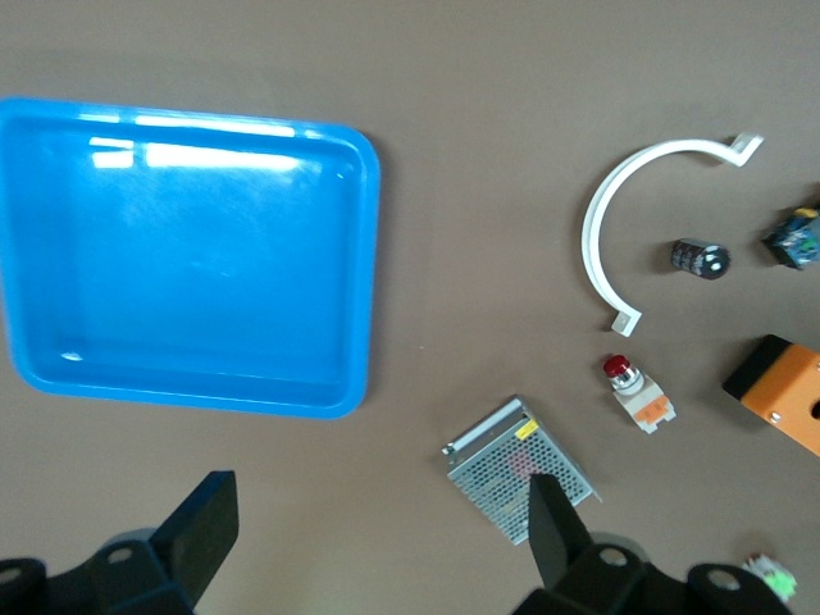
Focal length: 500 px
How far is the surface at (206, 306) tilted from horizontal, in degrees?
0 degrees

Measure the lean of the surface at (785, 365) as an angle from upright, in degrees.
5 degrees

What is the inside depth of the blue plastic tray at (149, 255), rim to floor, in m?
0.030 m

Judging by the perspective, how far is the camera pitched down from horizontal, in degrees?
75 degrees

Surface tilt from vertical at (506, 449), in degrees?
88 degrees

